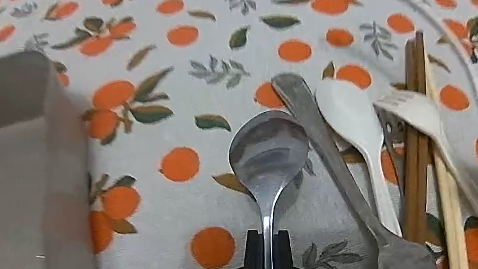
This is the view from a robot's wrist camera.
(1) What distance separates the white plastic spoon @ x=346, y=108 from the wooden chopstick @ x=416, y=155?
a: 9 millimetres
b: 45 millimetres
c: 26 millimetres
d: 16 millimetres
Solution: b: 45 millimetres
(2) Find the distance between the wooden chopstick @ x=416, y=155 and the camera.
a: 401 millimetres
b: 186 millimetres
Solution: b: 186 millimetres
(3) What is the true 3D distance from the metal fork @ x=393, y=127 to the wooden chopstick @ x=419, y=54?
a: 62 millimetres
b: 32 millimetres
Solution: a: 62 millimetres
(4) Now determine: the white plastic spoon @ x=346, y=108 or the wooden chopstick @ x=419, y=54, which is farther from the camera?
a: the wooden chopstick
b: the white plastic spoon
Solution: a: the wooden chopstick
